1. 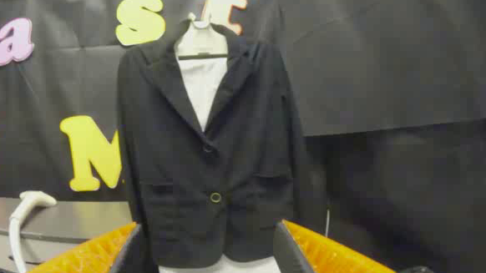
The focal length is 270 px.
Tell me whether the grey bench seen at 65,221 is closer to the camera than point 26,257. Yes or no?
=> no
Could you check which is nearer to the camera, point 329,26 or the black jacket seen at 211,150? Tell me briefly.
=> That would be the black jacket seen at 211,150.
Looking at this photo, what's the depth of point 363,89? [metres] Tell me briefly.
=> About 0.658 metres from the camera.
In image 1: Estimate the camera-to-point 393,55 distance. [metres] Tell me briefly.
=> I'd say 0.546 metres.
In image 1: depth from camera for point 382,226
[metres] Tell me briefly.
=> About 0.659 metres.
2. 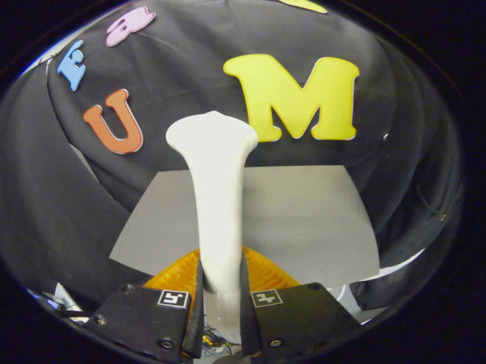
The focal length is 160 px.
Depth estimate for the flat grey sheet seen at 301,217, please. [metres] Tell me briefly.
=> It's roughly 0.242 metres from the lens.
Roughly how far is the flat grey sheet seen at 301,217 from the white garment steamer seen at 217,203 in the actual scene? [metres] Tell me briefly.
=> About 0.170 metres.
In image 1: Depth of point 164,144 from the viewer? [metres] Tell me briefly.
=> It's about 0.549 metres away.
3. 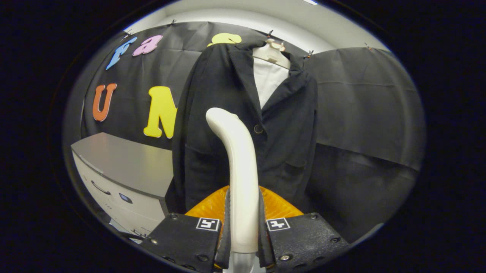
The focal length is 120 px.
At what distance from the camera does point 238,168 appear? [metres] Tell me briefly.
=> About 0.114 metres from the camera.
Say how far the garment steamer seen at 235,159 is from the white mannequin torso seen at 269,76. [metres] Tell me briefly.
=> 0.283 metres or so.
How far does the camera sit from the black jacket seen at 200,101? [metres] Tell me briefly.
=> The black jacket seen at 200,101 sits about 0.246 metres away.
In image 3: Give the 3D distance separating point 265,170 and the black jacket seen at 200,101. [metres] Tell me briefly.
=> Roughly 0.242 metres.
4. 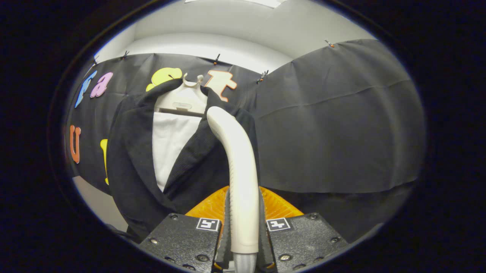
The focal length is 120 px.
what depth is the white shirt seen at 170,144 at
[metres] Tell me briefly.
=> Somewhere near 0.209 metres.
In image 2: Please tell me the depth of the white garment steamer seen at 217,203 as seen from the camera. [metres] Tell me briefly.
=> Around 0.122 metres.
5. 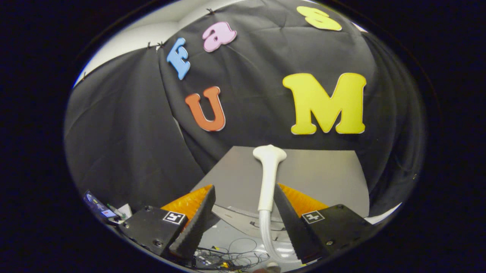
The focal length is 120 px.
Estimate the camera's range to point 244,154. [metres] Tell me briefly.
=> Somewhere near 0.431 metres.
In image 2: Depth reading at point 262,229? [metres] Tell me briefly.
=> That's 0.233 metres.
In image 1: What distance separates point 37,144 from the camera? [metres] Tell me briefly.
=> Depth: 0.746 metres.
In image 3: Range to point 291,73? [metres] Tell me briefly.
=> Roughly 0.292 metres.
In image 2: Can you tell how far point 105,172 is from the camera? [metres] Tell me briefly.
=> Estimated at 0.590 metres.
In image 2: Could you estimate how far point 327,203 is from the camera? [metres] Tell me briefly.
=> Depth: 0.256 metres.
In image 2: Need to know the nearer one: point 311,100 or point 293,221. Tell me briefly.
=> Point 293,221, by the look of it.
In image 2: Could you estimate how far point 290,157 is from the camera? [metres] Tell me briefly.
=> Roughly 0.470 metres.
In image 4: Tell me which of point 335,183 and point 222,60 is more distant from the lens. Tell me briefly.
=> Farther: point 222,60
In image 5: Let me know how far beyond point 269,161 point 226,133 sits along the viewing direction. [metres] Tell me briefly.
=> Around 0.347 metres deeper.
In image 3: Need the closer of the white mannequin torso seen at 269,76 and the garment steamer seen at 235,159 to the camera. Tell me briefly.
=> Going with the garment steamer.
